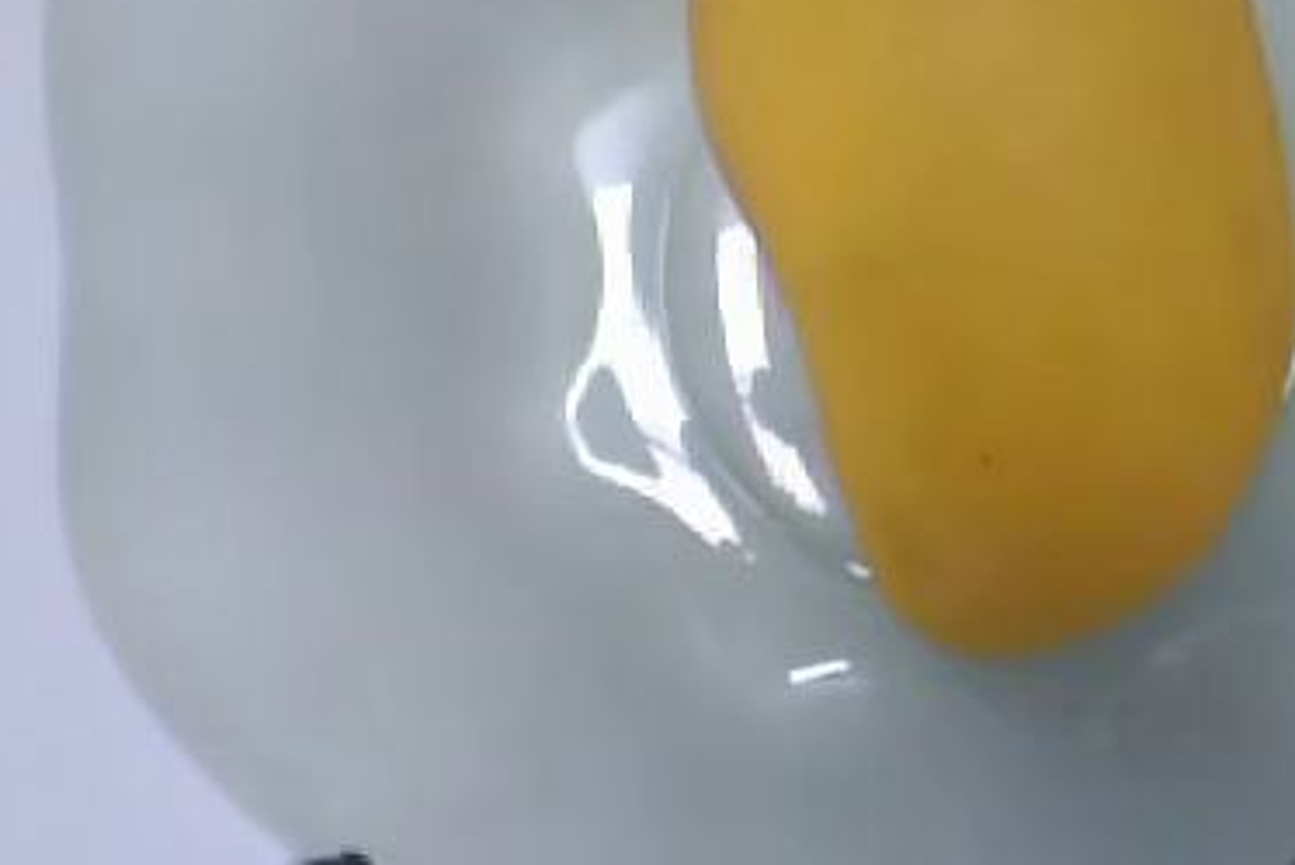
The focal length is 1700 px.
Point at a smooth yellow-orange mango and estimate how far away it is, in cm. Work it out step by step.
Location: (987, 109)
Edges: (759, 232), (1276, 123)
Size in pixels = √((1276 − 759)² + (232 − 123)²) = 528 px
Real size ≈ 6.2 cm
Depth = focal length × real size ÷ size in pixels = 1700 × 6.2 ÷ 528 = 20.0 cm
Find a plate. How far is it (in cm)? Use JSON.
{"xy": [463, 536], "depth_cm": 22.5}
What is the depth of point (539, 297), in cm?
23.8
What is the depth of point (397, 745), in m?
0.21
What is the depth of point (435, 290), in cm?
22.8
